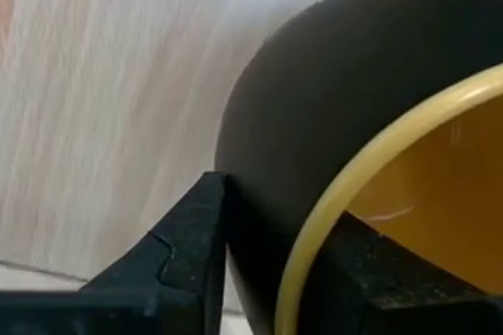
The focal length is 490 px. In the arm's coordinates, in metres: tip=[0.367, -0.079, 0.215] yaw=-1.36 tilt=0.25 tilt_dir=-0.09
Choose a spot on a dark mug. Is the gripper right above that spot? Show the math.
Dark mug: pixel (364, 95)
Where the gripper would land: (246, 196)
Gap right in the image ≈ 0.011 m
Gap up in the image ≈ 0.025 m
Image right, in the arm's axes = (cos(yaw), sin(yaw)) = (cos(-1.36), sin(-1.36)) = (0.209, -0.978)
Image up, in the arm's axes = (-sin(yaw), cos(yaw)) = (0.978, 0.209)
Move = gap right × image right + gap up × image up = 0.011 × (0.209, -0.978) + 0.025 × (0.978, 0.209) = (0.027, -0.006) m
New position = tip + move = (0.367, -0.079) + (0.027, -0.006) = (0.394, -0.085) m
Length of the move = √(0.027² + (-0.006)²) = 0.028 m
Lined up (within 0.02 m)? 0.028 ≥ 0.02, so no
